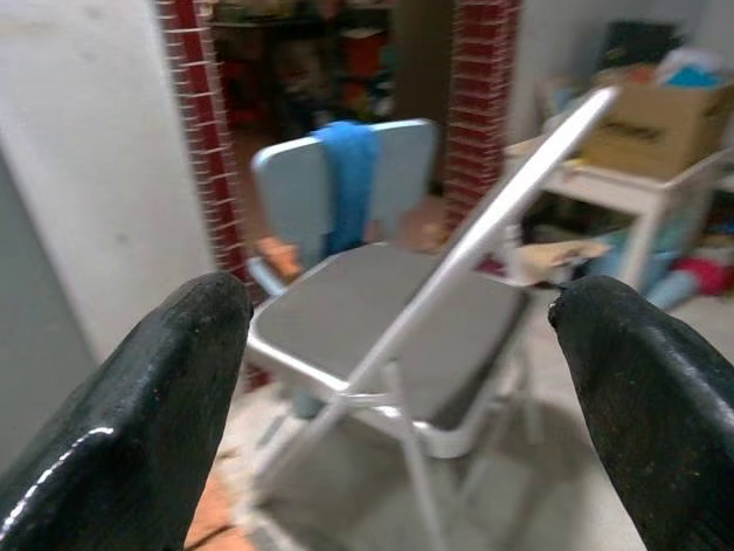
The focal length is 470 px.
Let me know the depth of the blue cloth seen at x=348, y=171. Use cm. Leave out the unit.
84.2
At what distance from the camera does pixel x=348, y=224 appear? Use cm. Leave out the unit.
90.0
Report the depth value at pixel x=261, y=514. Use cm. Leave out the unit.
90.9
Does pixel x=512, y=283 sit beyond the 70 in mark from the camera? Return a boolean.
False
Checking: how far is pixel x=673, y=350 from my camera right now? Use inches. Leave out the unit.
2.7
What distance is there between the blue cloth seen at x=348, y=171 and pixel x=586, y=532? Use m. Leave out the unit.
0.780
